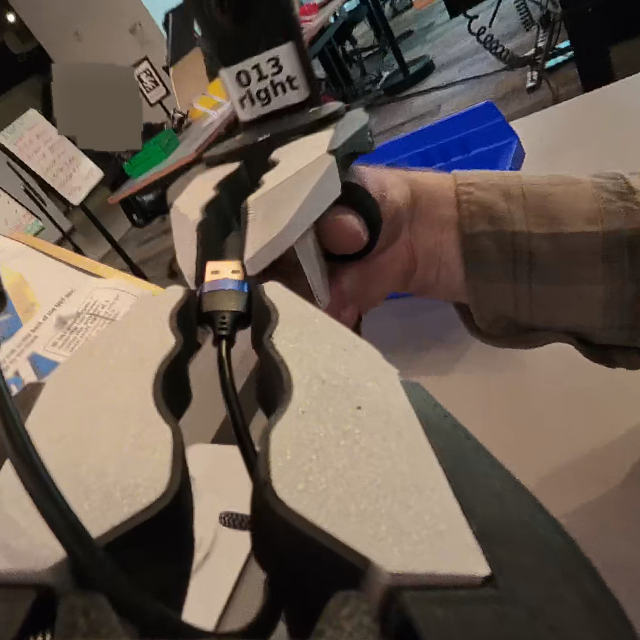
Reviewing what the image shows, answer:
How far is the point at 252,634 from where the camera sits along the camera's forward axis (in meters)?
0.109

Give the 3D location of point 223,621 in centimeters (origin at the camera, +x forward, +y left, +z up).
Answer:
(38.7, 8.0, -23.9)

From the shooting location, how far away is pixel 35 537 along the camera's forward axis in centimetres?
6.0

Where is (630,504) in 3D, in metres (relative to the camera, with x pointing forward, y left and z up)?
(0.337, -0.174, -0.109)

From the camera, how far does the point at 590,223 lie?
27.7 cm

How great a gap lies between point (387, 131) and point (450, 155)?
2880mm

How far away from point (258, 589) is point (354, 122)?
35.2cm

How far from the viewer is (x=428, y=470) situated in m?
0.080

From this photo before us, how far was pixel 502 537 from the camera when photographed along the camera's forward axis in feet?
0.236

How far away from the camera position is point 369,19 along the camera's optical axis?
4990 mm

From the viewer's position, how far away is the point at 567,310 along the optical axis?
0.953 feet

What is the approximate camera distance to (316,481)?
75 mm

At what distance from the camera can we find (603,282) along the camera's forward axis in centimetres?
28.2

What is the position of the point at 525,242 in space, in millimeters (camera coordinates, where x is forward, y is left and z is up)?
(281, -97, 38)
